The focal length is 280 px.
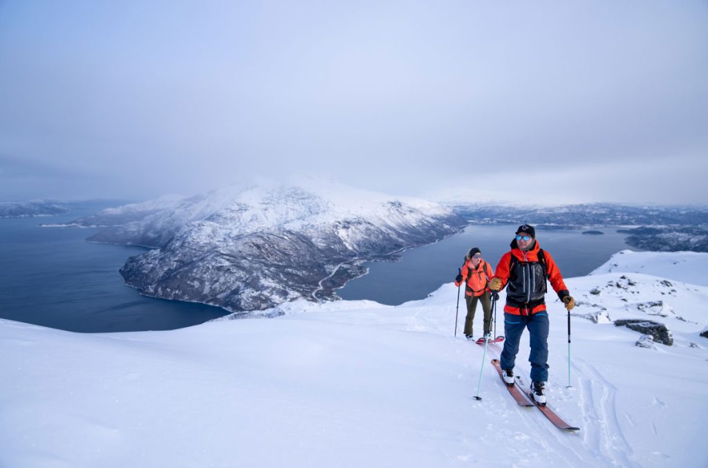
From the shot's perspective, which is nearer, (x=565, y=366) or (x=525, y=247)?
(x=525, y=247)

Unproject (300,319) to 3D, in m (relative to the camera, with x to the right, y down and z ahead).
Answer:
(-2.12, 3.39, 11.24)

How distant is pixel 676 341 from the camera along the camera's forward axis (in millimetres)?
13391

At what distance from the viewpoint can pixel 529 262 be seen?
574 centimetres

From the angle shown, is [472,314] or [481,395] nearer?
[481,395]

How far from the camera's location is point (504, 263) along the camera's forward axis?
599 centimetres

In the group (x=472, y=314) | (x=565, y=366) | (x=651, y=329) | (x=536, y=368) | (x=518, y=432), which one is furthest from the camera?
(x=651, y=329)

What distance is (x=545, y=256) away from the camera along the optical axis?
19.6ft

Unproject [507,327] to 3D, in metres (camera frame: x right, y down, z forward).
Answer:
(3.24, 1.98, 6.02)

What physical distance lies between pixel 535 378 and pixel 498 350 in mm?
3463

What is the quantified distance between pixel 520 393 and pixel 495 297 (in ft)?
7.29

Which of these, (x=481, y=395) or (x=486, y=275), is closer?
(x=481, y=395)

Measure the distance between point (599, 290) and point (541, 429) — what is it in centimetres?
3193

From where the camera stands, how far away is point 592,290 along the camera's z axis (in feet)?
91.4

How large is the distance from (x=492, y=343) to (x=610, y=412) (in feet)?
14.3

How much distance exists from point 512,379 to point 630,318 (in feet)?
52.0

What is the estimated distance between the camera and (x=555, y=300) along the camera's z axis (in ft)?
67.1

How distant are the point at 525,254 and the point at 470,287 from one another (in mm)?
4942

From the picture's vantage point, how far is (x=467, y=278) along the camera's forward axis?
10.4 m

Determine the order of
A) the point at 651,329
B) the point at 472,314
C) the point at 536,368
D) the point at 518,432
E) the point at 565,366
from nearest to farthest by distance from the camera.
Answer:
the point at 518,432, the point at 536,368, the point at 565,366, the point at 472,314, the point at 651,329

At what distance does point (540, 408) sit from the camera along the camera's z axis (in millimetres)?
5102

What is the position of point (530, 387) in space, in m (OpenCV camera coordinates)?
(3.63, 3.15, 5.83)

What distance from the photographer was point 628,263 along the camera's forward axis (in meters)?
74.4
